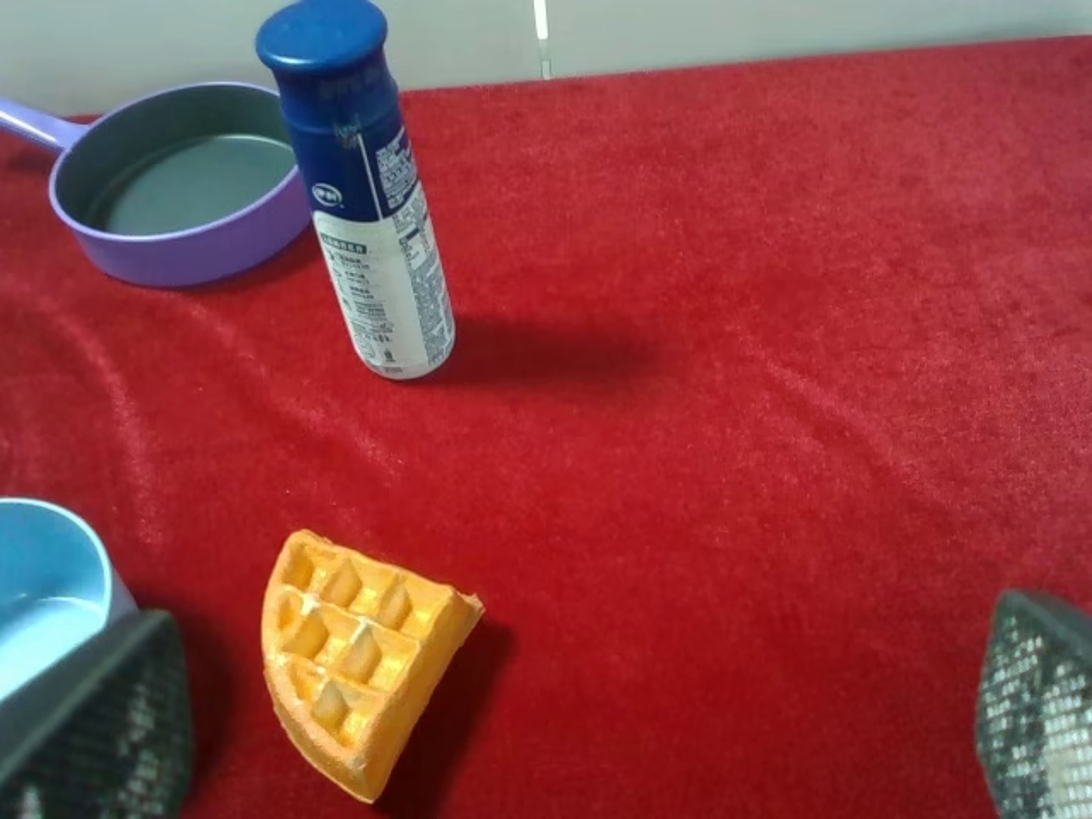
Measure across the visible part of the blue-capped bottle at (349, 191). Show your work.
True size ≈ 4.6 cm
Opposite edges: (310, 204), (417, 169)
Size in the image = √((417 − 310)² + (204 − 169)²) = 113 px
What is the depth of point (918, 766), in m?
0.36
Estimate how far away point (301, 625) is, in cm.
37.9
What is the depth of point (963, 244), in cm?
52.8
